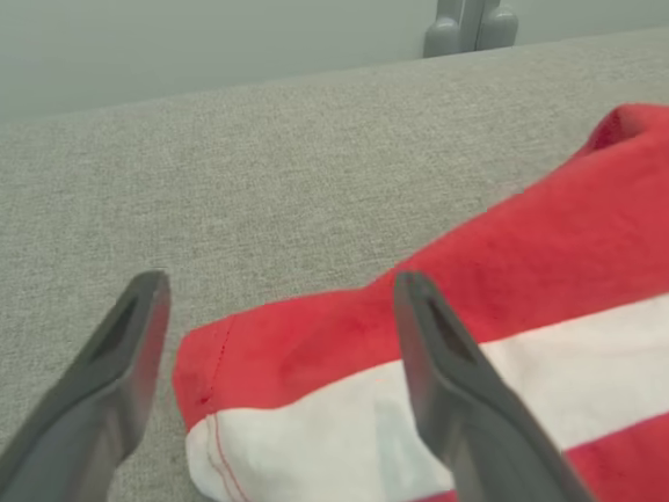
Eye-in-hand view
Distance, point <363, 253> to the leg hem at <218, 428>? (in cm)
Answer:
9.4 cm
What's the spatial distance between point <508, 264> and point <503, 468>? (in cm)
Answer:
7.8 cm
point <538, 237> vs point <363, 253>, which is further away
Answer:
point <363, 253>
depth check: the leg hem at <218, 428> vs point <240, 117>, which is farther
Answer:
point <240, 117>
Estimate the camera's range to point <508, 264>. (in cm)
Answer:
14.2 cm
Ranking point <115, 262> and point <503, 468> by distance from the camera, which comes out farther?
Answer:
point <115, 262>
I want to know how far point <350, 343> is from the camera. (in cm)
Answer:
15.0 cm
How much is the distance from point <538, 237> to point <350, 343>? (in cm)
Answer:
5.2 cm
